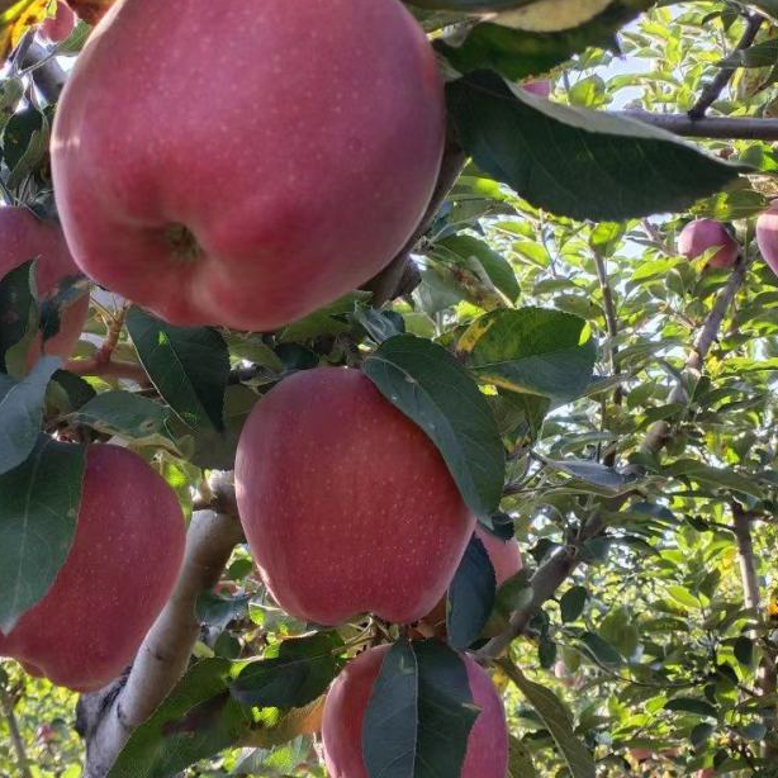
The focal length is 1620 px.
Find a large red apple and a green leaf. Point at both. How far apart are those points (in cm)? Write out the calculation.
Large red apple: at (246, 134), depth ≈ 33.9 cm
Green leaf: at (579, 155), depth ≈ 35.7 cm
Gap across the image ≈ 7.3 cm
Depth gap = 35.7 − 33.9 = 1.8 cm
Distance = √(gap across the image² + depth gap²) = √(7.3² + 1.8²) = 7.5 cm
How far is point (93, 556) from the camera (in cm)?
46.0
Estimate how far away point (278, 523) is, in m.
0.45
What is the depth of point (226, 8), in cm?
34.5
